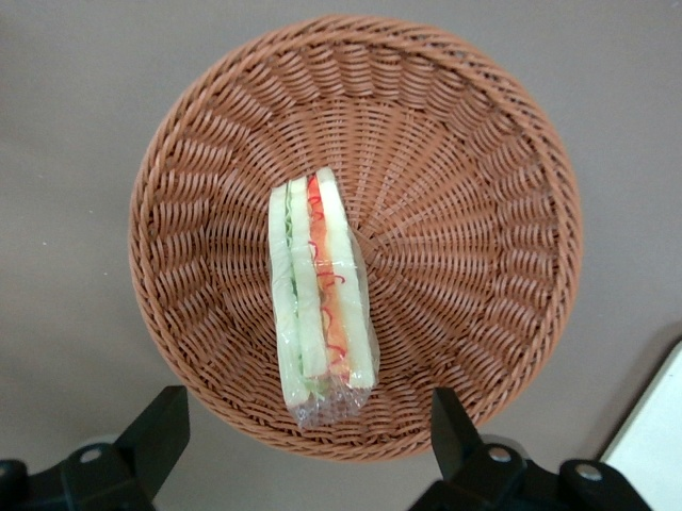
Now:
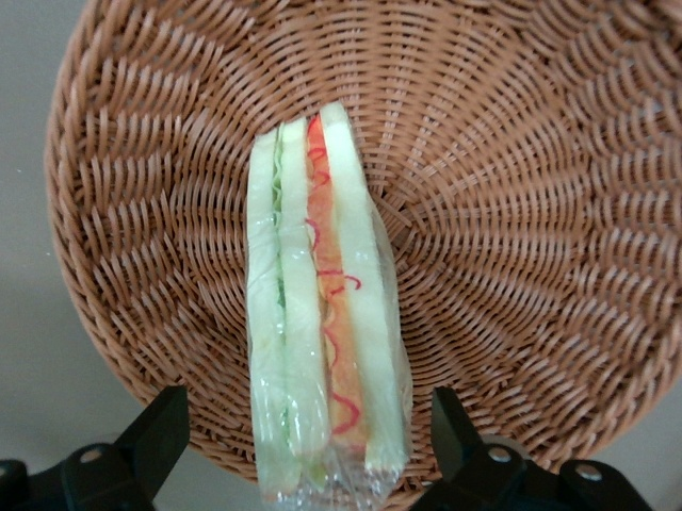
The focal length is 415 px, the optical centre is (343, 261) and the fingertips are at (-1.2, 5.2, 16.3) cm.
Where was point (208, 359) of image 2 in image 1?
[230, 350]
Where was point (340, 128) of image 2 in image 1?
[330, 184]
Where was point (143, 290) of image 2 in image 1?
[185, 296]
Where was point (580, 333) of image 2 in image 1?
[497, 323]
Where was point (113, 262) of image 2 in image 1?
[167, 275]
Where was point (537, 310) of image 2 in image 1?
[468, 309]
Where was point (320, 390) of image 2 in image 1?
[321, 341]
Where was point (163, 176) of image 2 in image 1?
[203, 215]
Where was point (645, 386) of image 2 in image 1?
[535, 354]
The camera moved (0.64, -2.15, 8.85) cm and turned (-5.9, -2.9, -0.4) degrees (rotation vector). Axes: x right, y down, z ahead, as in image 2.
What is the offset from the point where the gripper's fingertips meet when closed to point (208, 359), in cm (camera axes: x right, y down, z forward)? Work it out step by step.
Same point in image 1: (230, 350)
Lens distortion: small
Corrected for the turn = (230, 350) rotated by (5.9, 2.9, 0.4) degrees = (253, 305)
Parallax in y = 305 - 359 = -54 px
Pixels from centre = 305 - 261 = 44 px
Depth = (focal length * move down - pixels from centre * move ahead) / parallax = (415 * (-2.15) - 44 * 8.85) / (-54) = (-892.25 - 389.4) / (-54) = -1281.65 / (-54) = 23.7 cm
Right of the camera = (x - centre x) * depth / focal length = (208 - 343) * 23.7 / 415 = -7.7 cm
Down from the camera = (y - centre y) * depth / focal length = (359 - 261) * 23.7 / 415 = 5.6 cm
From the fingertips = (right, down, depth) - fingertips = (-7.7, 5.6, 23.7) - (-1.2, 5.2, 16.3) = (-6.5, 0.4, 7.4) cm
If I closed now, would that point be between the fingertips? no
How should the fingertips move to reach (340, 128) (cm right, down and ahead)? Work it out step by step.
Same point in image 1: (330, 184)
Lens distortion: small, but the point shifts too little to triangulate reliably
Depth by eye ~ 17.2 cm
Right of the camera = (x - centre x) * depth / focal length = (340 - 343) * 17.2 / 415 = -0.1 cm
Down from the camera = (y - centre y) * depth / focal length = (128 - 261) * 17.2 / 415 = -5.5 cm
From the fingertips = (right, down, depth) - fingertips = (-0.1, -5.5, 17.2) - (-1.2, 5.2, 16.3) = (1.1, -10.7, 0.9) cm
If I closed now, would that point be between the fingertips? no
